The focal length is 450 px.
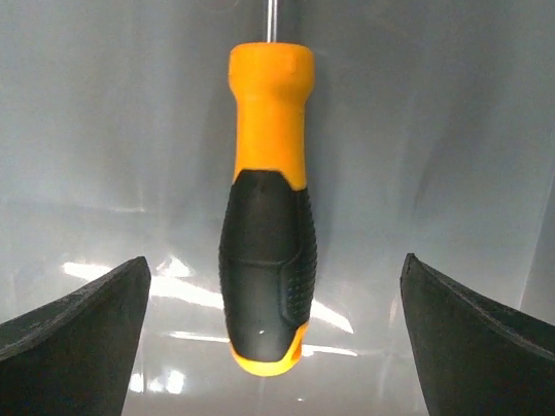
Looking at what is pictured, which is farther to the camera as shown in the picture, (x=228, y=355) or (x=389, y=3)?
(x=228, y=355)

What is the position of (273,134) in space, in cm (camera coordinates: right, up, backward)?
(-0.1, 2.2, -13.2)

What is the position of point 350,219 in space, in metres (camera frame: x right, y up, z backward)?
(0.027, -0.004, -0.163)

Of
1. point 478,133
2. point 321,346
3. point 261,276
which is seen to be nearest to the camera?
point 261,276

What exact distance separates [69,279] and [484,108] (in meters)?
0.165

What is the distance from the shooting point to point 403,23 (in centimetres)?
14.6

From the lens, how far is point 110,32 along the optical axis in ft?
0.485

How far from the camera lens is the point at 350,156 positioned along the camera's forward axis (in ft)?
0.517

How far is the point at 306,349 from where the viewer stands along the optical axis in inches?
7.02

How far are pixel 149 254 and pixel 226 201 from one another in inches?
1.43

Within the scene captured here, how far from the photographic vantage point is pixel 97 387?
10.5 centimetres

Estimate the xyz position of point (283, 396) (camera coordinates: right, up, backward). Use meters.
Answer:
(0.003, -0.079, -0.184)

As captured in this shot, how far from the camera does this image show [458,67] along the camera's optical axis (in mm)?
150

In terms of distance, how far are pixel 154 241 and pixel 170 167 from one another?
2.9 centimetres

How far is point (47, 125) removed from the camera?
15.6 centimetres

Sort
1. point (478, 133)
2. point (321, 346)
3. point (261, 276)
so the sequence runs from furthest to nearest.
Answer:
point (321, 346), point (478, 133), point (261, 276)

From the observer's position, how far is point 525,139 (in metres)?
0.155

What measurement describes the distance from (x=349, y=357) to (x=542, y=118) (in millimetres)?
114

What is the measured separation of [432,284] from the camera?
12.1cm

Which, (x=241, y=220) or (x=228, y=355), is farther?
(x=228, y=355)

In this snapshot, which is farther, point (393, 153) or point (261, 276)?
point (393, 153)

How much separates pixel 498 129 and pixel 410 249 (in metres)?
0.052
